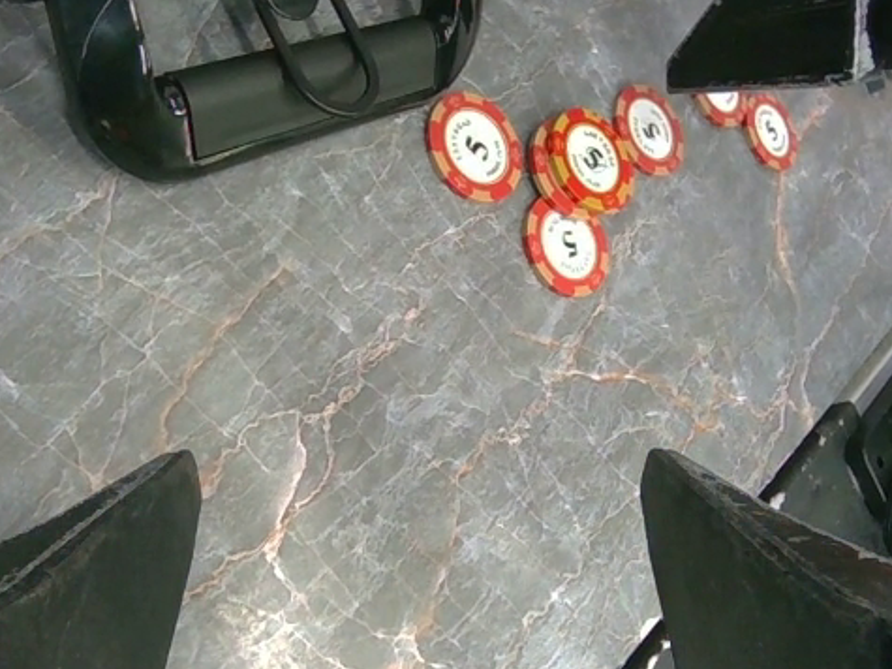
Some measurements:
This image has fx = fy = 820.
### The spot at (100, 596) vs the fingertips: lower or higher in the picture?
The spot at (100, 596) is lower in the picture.

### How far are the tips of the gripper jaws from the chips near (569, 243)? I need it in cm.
The fingertips are 17.1 cm from the chips near (569, 243).

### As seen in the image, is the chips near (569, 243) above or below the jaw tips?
The chips near (569, 243) appears above the jaw tips in the image.

